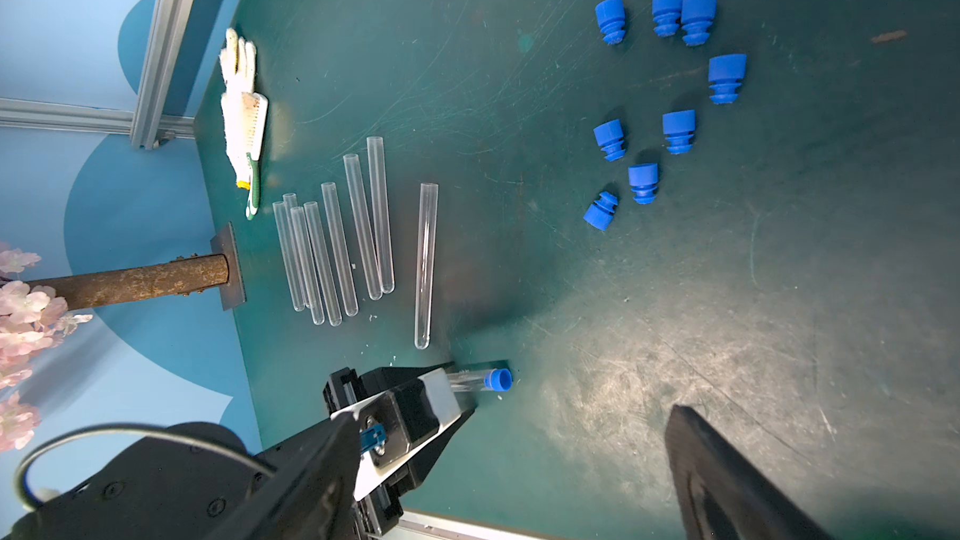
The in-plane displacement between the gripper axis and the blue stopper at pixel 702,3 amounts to 9.5cm right and 10.3cm up.
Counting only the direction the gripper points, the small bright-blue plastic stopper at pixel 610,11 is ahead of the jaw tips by 17.2cm.
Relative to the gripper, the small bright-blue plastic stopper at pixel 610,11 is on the right.
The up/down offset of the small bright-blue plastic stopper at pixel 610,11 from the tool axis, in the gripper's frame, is 10.1cm up.
